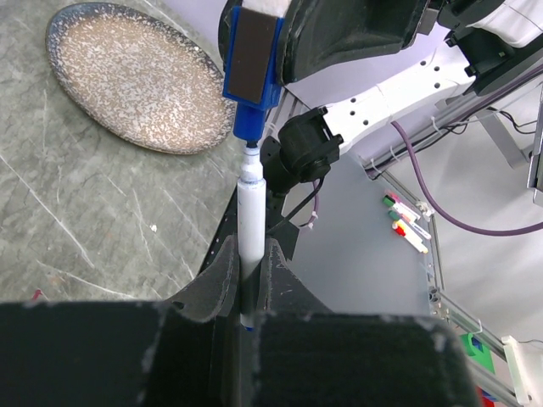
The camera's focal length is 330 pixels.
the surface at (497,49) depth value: 39.5 cm.
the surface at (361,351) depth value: 3.1 cm.
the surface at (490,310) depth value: 125.6 cm.
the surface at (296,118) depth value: 45.6 cm.
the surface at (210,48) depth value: 65.2 cm.
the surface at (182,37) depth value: 57.2 cm.
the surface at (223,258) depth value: 11.3 cm.
